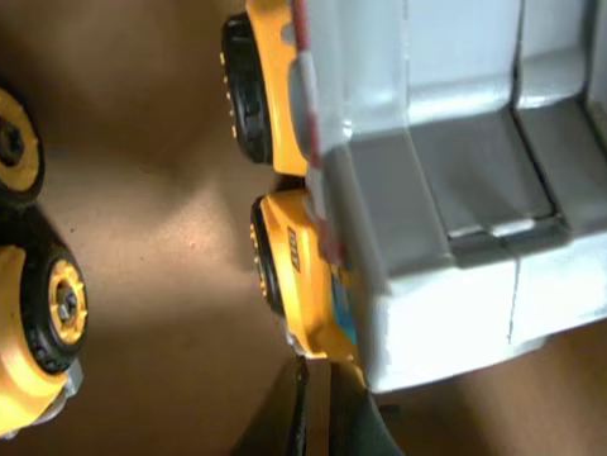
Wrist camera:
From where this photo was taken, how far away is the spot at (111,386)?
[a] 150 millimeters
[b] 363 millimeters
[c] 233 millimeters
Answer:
[a]
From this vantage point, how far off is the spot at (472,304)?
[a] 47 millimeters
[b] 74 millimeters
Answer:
[b]
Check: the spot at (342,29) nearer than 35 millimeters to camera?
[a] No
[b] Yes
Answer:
[a]
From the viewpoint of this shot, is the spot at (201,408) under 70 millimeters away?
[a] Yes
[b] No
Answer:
[b]
